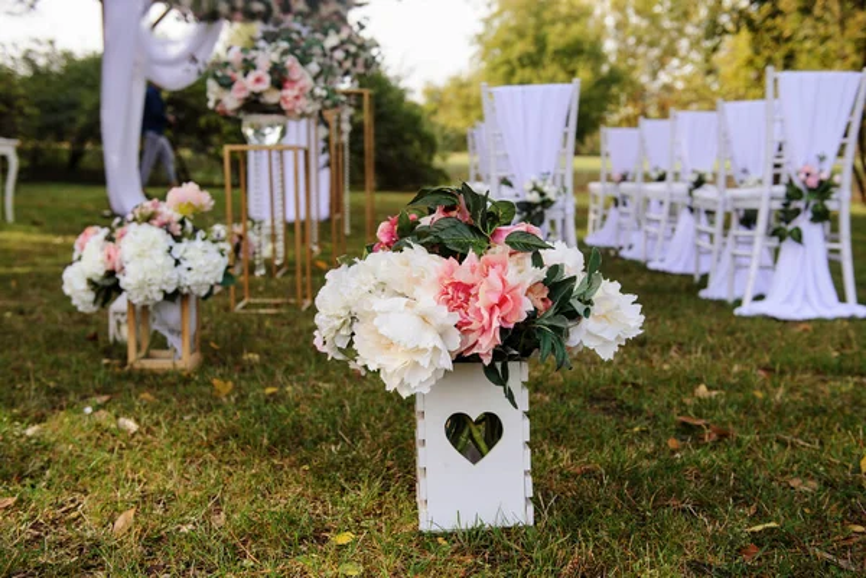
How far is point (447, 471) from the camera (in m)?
1.91
